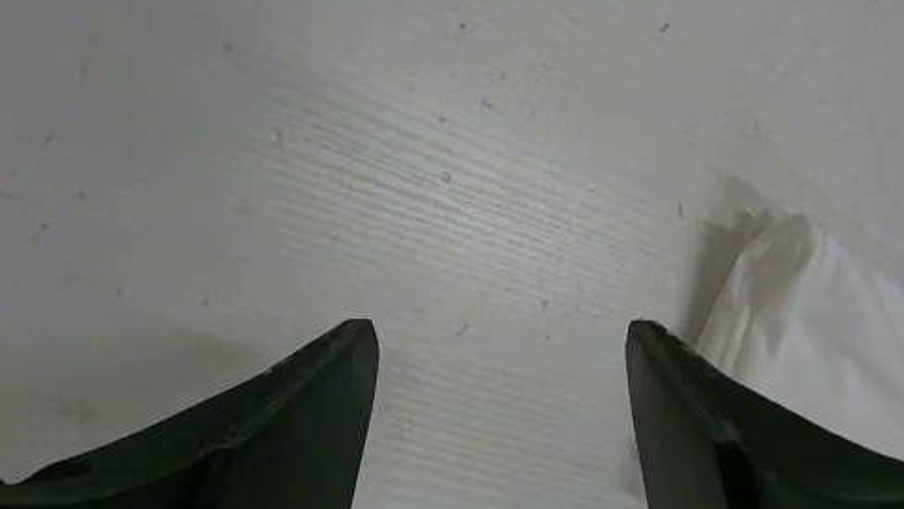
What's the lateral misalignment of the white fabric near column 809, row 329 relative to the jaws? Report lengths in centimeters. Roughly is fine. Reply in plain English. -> The left-right offset of the white fabric with respect to the end effector is 11 cm to the right.
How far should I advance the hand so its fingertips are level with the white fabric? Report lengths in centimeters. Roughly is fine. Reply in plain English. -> The remaining forward travel before the fingers are even with the white fabric is 7 cm.
